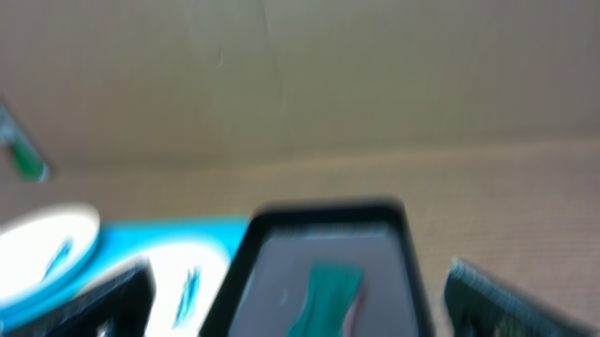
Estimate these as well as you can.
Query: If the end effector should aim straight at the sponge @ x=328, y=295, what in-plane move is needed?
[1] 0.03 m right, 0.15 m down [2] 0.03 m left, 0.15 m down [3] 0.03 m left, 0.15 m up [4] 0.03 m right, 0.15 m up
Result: 1
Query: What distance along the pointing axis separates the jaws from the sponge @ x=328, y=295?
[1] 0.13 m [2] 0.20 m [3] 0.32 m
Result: 1
